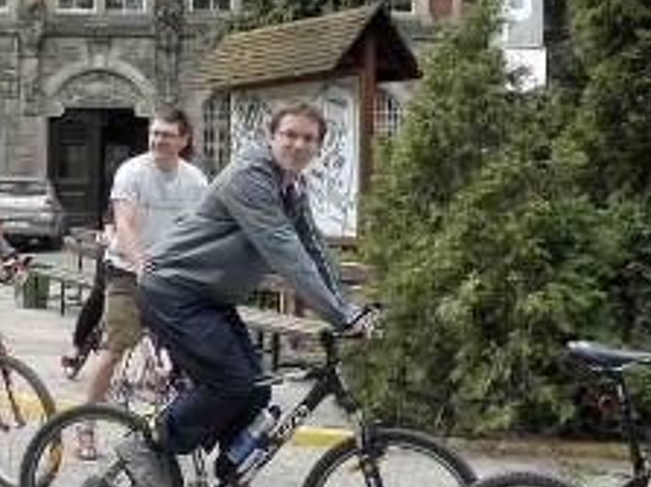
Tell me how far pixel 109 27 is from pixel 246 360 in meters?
33.0

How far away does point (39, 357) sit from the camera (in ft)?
50.6

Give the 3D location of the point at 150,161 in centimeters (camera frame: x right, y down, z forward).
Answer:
(-96, -45, 1058)

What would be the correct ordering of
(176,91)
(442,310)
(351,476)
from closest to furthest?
(351,476) → (442,310) → (176,91)

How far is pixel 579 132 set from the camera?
1256 centimetres

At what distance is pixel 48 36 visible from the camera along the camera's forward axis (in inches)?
1551

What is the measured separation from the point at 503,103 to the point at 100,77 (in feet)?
94.8

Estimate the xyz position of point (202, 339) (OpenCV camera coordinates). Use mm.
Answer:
(-446, 351, 7041)

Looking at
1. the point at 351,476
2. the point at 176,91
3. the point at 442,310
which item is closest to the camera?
the point at 351,476

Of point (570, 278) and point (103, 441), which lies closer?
point (103, 441)

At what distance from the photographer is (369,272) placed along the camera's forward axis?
471 inches

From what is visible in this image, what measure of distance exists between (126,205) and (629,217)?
3.46 meters

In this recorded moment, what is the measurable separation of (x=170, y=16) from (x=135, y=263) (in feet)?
97.2

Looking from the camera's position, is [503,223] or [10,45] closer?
[503,223]

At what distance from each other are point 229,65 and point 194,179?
4.99 m

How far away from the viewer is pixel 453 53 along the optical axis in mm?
11366

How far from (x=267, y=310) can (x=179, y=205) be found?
183 inches

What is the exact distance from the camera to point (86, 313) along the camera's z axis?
39.3 feet

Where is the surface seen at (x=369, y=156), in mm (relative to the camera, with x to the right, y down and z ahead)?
(316, -642, 14300)

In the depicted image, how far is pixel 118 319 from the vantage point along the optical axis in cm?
1047

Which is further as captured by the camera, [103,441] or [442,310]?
[442,310]

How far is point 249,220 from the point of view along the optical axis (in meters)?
6.95

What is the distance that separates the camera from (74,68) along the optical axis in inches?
1554
